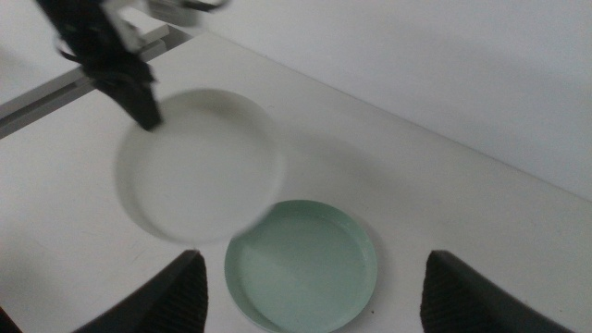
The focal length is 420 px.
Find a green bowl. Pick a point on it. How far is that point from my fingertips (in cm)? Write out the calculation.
Where the fingertips would meet: at (315, 281), depth: about 11.9 cm
Green bowl: at (305, 272), depth: about 50.3 cm
Ahead = object depth - fingertip depth = 50.3 - 11.9 = 38.4 cm
Right of the fingertips: about 1.2 cm
Down from the fingertips: about 9.3 cm
Straight-line distance = sqrt(ahead^2 + right^2 + down^2) = sqrt(38.4^2 + 1.2^2 + 9.3^2) = 39.5 cm
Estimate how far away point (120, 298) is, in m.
0.48
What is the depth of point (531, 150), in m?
0.61
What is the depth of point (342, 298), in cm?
48.0
